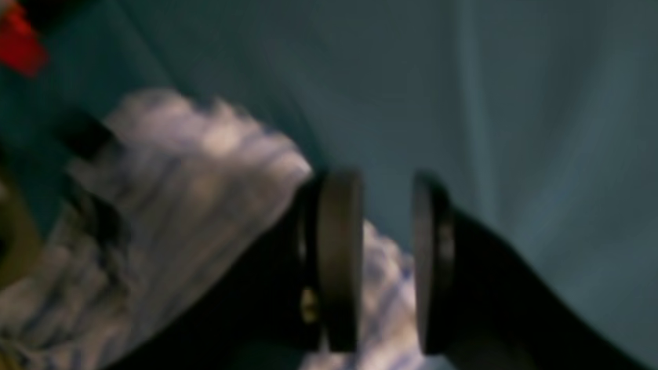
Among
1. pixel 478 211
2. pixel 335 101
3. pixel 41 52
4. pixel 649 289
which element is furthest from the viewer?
pixel 41 52

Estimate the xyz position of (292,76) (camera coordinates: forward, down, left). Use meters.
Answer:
(0.288, -0.069, 0.022)

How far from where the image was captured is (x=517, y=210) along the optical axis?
20.2 centimetres

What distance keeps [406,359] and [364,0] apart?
0.215 metres

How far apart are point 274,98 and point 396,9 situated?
0.093 meters

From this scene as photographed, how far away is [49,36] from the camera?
40.5 cm

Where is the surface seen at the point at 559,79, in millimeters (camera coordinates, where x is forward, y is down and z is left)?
(208, -53, -116)

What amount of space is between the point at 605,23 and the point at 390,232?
0.490ft

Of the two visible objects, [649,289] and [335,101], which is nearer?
[649,289]

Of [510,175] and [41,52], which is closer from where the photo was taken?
[510,175]

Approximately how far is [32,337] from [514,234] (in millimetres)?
278

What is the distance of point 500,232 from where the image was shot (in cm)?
20.4

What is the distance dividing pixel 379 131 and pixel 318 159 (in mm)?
40

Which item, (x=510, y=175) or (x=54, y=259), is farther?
(x=54, y=259)

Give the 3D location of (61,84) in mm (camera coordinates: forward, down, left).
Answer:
(380, -79, 211)

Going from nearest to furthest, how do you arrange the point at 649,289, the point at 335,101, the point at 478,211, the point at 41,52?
the point at 649,289 < the point at 478,211 < the point at 335,101 < the point at 41,52

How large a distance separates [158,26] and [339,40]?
0.155 m

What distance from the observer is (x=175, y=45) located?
1.115 feet

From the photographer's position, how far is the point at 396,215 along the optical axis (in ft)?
0.756

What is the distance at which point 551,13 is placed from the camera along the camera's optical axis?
0.713 ft

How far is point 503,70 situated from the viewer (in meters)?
0.223

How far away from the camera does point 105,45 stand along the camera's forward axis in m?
0.372

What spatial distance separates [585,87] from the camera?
7.88 inches
